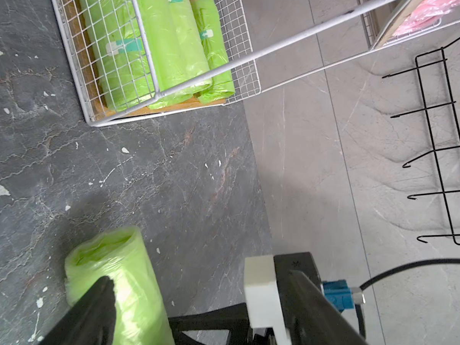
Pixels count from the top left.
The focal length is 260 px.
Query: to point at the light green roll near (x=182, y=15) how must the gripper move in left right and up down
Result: About 0.8 in to the left and 3.2 in up.
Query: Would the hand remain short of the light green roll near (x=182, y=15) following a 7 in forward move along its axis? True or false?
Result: True.
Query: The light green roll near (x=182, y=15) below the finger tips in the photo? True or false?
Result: False.
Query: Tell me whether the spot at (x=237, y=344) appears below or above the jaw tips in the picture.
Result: The spot at (x=237, y=344) appears below the jaw tips in the picture.
